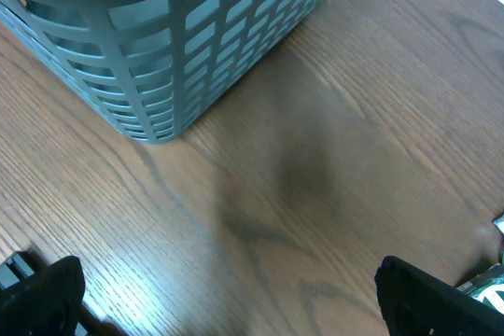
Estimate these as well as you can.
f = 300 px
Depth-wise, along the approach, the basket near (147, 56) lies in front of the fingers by 10 centimetres.
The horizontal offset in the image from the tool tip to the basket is 4 centimetres to the left.
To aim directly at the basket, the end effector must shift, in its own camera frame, up.
